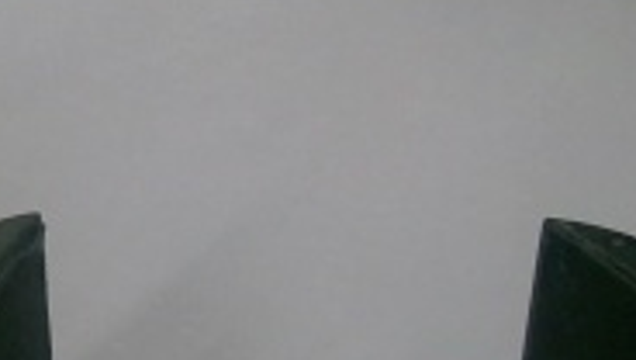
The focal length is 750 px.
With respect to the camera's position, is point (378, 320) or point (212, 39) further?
point (212, 39)

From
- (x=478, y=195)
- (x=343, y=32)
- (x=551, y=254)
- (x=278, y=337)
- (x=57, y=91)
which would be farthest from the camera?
(x=343, y=32)

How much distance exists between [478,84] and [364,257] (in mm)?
81

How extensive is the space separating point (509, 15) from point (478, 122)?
0.055 metres

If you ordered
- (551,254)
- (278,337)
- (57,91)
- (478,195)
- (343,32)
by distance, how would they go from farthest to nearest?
(343,32) → (478,195) → (57,91) → (278,337) → (551,254)

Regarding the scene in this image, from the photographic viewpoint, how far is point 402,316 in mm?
191

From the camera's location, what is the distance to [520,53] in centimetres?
26.5

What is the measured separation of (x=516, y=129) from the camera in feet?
0.798

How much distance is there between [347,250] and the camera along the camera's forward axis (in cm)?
19.7

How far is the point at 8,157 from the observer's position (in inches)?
7.09

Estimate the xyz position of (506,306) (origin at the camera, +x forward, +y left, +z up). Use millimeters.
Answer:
(204, -49, -34)

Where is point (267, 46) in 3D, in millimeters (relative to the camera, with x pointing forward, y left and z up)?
(231, 16, 40)

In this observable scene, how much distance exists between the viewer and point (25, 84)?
0.638ft

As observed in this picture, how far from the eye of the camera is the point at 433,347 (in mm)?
189

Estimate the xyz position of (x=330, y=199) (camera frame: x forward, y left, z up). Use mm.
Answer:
(205, -3, -5)

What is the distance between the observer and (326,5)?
0.250 metres

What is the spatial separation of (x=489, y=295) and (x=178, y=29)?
0.116 m

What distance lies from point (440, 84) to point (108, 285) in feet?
0.412

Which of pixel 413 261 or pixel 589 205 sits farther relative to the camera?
pixel 589 205

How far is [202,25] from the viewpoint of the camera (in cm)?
22.7

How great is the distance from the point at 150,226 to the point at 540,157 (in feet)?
0.405

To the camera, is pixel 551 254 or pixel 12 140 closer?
pixel 551 254

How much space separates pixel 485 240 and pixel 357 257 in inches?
1.56
